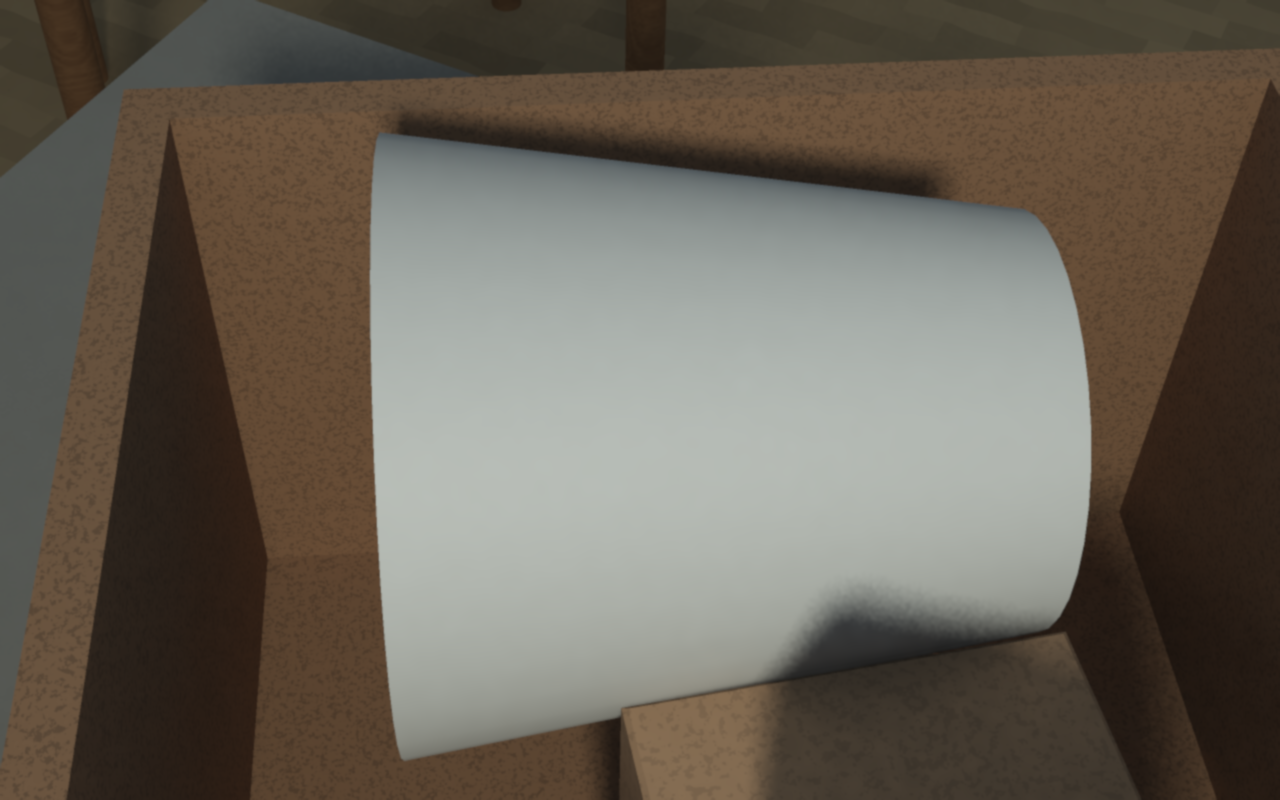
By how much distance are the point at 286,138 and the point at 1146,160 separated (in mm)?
149

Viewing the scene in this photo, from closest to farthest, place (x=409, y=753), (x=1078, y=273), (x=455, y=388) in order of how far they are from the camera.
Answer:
(x=455, y=388) → (x=409, y=753) → (x=1078, y=273)

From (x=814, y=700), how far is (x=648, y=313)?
0.06m

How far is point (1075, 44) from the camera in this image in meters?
1.62

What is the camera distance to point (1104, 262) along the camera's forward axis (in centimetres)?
32.9

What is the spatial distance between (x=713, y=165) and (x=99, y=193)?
0.21 meters

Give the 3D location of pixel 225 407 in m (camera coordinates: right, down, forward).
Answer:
(-0.077, 0.001, 0.328)

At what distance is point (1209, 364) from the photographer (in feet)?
1.09

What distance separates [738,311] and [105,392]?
90 mm

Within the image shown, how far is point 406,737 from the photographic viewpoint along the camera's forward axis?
0.757 feet

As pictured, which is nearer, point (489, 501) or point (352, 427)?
point (489, 501)

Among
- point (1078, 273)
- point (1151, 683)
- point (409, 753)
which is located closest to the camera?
point (409, 753)

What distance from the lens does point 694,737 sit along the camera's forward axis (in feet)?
0.77

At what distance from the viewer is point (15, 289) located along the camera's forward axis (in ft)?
1.41

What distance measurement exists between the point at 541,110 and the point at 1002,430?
0.10m

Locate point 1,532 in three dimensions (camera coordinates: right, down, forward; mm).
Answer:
(-137, 28, 380)

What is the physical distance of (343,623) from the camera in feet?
1.19

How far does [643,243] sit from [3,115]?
4.686 ft

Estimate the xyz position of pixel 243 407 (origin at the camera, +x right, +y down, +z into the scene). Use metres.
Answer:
(-0.076, 0.001, 0.338)

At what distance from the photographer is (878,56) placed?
1.61m

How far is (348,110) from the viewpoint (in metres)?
0.29

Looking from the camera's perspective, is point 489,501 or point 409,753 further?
point 409,753
